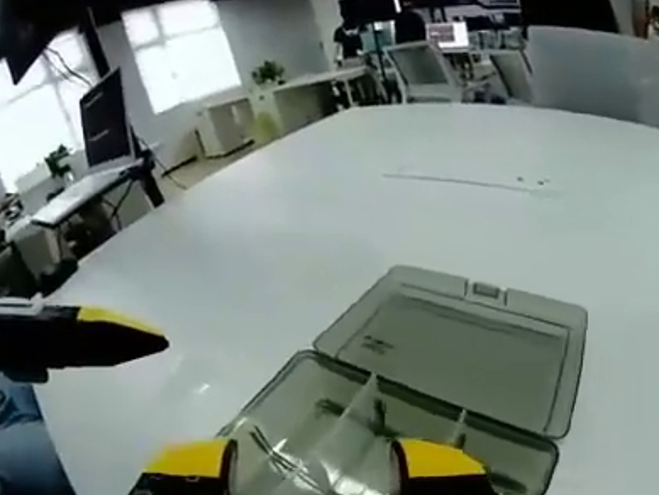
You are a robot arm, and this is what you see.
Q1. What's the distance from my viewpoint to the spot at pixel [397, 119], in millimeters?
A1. 953mm

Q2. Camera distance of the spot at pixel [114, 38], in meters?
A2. 3.649m

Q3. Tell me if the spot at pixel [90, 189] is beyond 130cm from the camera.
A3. no

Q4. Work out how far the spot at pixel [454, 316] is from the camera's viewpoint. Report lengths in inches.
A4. 9.9in

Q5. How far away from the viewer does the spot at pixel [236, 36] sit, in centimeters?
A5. 484.3cm

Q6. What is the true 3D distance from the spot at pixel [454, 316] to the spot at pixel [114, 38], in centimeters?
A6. 542.7cm

